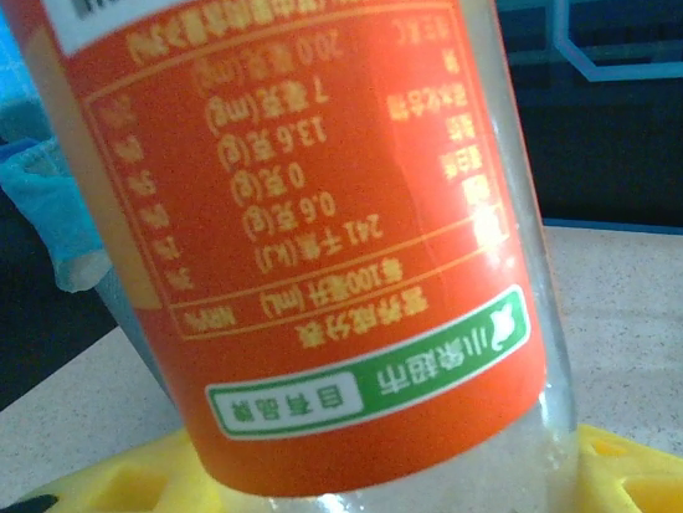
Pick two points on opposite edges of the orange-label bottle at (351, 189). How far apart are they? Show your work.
True span ≈ 4.9 cm
Endpoints: (110, 253), (497, 151)
Apparent span = √((497 − 110)² + (253 − 151)²) = 400 px
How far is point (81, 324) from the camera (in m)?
0.626
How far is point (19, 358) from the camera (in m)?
0.565
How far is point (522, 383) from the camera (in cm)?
6.1
